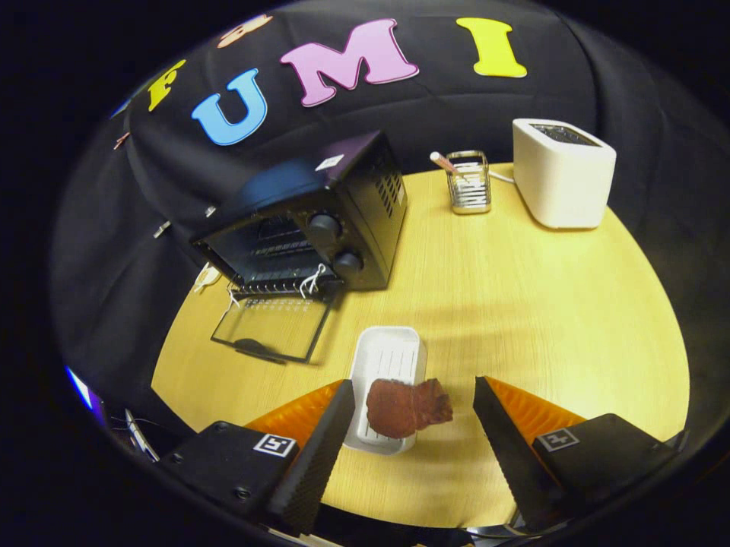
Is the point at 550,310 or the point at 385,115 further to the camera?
the point at 385,115

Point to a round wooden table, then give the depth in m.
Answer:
[525, 304], 0.247 m

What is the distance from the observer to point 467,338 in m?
0.255

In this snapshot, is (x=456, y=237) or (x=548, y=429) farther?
(x=456, y=237)

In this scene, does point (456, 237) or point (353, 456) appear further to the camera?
point (456, 237)

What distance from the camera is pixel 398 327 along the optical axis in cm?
25.0

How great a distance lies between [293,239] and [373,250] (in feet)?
0.747

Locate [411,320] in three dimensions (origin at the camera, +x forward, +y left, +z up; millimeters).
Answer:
(305, -58, -68)

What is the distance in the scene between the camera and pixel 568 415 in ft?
0.207

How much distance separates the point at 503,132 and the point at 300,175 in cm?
60.1

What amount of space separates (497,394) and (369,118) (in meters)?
0.761

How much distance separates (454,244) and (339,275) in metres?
0.181

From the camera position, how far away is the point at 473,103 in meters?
0.476

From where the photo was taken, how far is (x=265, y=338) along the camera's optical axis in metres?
0.396

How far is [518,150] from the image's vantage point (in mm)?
311

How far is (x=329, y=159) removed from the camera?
31.7 cm

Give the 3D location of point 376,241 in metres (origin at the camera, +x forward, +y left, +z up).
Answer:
(0.319, -0.013, 0.047)

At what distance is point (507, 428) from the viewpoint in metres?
0.071
